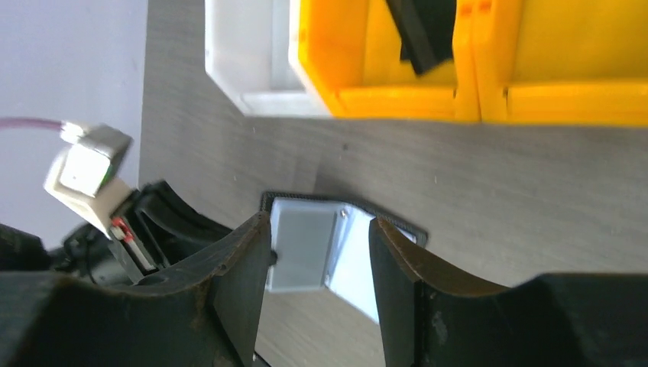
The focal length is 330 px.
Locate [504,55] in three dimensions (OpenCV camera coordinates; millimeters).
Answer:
(104, -75, 190)

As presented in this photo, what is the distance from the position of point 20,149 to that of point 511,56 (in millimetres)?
664

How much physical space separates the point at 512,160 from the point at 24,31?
64.2 centimetres

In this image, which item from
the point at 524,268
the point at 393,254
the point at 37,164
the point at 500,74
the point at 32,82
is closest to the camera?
the point at 393,254

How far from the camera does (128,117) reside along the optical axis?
0.597m

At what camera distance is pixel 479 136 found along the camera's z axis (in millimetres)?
245

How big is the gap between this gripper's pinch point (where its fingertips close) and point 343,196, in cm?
17.9

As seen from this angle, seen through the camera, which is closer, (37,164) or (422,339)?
(422,339)

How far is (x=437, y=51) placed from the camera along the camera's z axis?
245 mm

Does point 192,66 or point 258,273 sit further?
point 192,66

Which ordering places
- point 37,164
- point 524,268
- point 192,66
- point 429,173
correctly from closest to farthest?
point 524,268, point 429,173, point 192,66, point 37,164

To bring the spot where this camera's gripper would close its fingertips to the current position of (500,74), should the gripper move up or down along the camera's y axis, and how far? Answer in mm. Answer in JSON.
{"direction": "up", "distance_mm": 80}

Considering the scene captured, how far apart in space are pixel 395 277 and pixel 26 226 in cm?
69.1

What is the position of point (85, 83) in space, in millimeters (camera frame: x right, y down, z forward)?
(-398, -167, 542)

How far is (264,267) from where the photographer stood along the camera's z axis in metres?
0.134

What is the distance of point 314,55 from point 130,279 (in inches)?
8.81

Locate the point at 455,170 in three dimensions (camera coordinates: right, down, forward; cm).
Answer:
(10.1, -1.1, 25.9)

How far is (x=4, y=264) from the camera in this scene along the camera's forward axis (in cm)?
21.9

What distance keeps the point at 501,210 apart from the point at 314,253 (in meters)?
0.166

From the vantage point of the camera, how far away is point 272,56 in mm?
354

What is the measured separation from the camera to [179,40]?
0.472 metres

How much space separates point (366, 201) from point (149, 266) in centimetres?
19.0

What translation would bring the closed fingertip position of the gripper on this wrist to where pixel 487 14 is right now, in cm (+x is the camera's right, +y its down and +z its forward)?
(8.4, -10.2, 1.5)

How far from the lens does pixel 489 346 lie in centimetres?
4.9

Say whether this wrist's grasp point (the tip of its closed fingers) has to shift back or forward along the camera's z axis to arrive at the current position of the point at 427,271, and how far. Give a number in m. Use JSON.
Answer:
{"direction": "back", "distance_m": 0.068}

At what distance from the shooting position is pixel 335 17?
258mm

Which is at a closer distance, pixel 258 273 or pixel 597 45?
pixel 258 273
